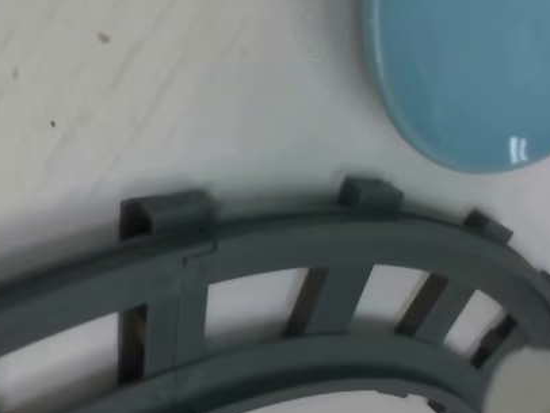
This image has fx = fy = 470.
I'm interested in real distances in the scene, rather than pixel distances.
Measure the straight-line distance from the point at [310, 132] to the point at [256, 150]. Around 0.012 meters.
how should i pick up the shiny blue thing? gently, by its rim
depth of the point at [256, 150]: Around 0.093 meters.
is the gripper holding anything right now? no, it doesn't look like anything is being held.
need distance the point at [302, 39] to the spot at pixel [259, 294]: Around 0.053 meters.
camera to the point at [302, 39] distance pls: Around 0.090 meters.
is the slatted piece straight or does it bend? it bends in a curve, like an arc.
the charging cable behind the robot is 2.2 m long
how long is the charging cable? the charging cable is 2.2 m long.
